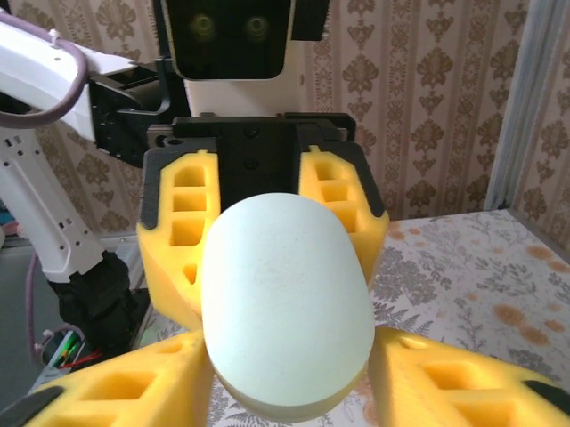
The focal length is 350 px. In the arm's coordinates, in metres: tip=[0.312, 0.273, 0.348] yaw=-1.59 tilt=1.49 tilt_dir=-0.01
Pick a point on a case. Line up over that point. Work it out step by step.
Case: at (285, 311)
Going straight down, the gripper lands at: (292, 345)
Gap right in the image ≈ -0.001 m
Gap up in the image ≈ -0.009 m (as if seen from straight overhead; perspective puts the point's pixel above the landing spot)
Image right, in the arm's axes = (cos(yaw), sin(yaw)) = (cos(-1.59), sin(-1.59)) = (-0.019, -1.000)
Image up, in the arm's axes = (-sin(yaw), cos(yaw)) = (1.000, -0.019)
Move = gap right * image right + gap up * image up = -0.001 * (-0.019, -1.000) + (-0.009) * (1.000, -0.019) = (-0.009, 0.001) m
Target = tip + move = (0.312, 0.273) + (-0.009, 0.001) = (0.303, 0.274) m
Distance to move = sqrt((-0.009)^2 + 0.001^2) = 0.009 m
Lined up to begin with (within 0.02 m)? 0.009 < 0.02, so yes
